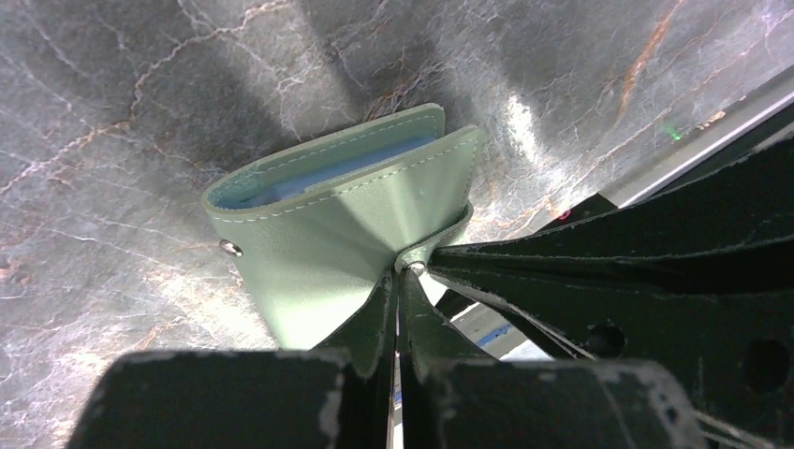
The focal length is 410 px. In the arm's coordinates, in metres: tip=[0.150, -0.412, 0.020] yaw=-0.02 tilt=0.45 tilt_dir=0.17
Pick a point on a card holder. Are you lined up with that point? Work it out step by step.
Card holder: pixel (343, 206)
Going straight down, the gripper lands at: (378, 243)
Gap right in the picture ≈ -0.017 m
Gap up in the picture ≈ 0.044 m
Picture right, in the arm's axes = (cos(yaw), sin(yaw)) = (cos(-0.02), sin(-0.02)) = (1.000, -0.020)
Picture up, in the arm's axes = (-sin(yaw), cos(yaw)) = (0.020, 1.000)
Move = gap right · picture right + gap up · picture up = -0.017 · (1.000, -0.020) + 0.044 · (0.020, 1.000) = (-0.016, 0.044) m
Target = tip + move = (0.150, -0.412) + (-0.016, 0.044) = (0.134, -0.368) m
Length of the move = √((-0.016)² + 0.044²) = 0.047 m
Lined up (within 0.02 m)? 0.047 ≥ 0.02, so no
